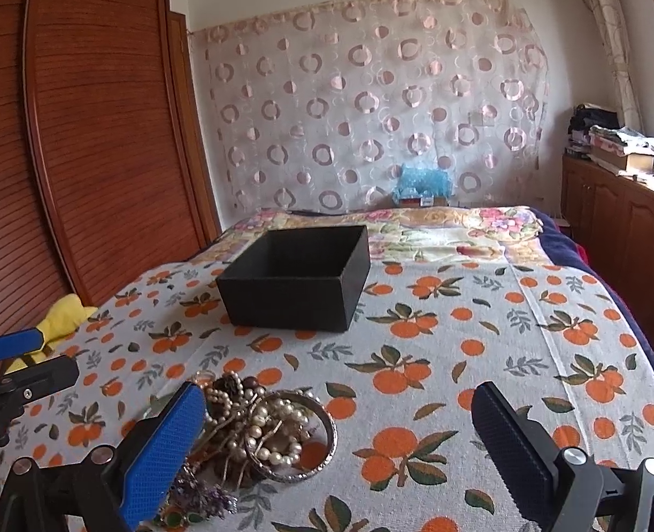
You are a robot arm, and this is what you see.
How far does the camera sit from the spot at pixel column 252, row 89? 199.4 cm, roughly.
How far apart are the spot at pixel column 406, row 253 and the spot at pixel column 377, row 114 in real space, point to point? About 123.2 cm, straight-line.
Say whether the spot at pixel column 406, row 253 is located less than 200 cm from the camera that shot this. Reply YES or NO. YES.
